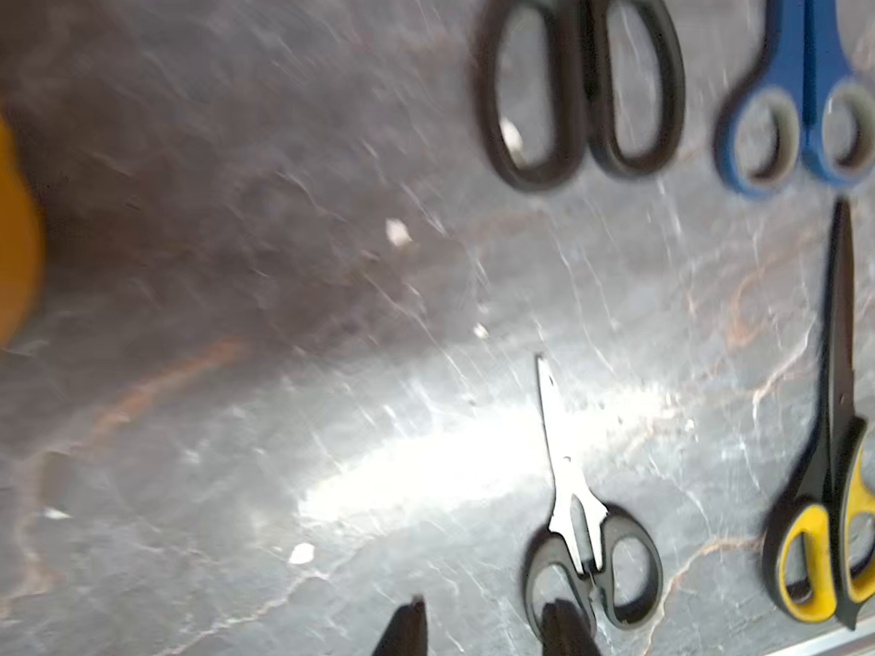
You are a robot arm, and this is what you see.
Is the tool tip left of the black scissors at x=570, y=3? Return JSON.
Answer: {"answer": true}
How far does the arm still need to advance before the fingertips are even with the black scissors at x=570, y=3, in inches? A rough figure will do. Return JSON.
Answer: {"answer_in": 5}
